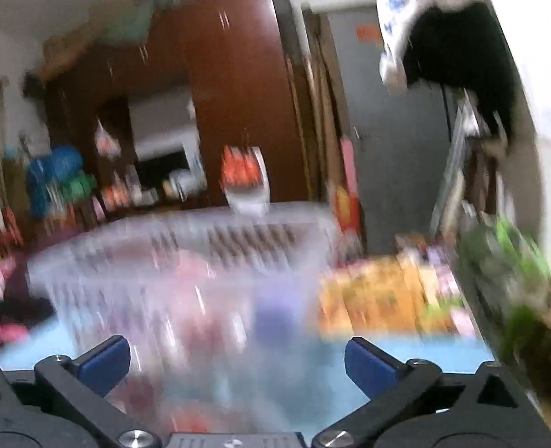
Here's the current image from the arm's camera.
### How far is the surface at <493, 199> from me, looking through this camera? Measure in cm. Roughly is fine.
124 centimeters.

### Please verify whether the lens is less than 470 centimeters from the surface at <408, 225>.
Yes.

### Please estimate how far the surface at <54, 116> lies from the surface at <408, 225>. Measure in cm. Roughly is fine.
362 centimeters.

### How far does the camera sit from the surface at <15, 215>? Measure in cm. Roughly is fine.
286 centimeters.

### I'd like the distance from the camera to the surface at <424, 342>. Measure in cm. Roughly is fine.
30 centimeters.

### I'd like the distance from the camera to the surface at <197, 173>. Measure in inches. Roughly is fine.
108 inches.

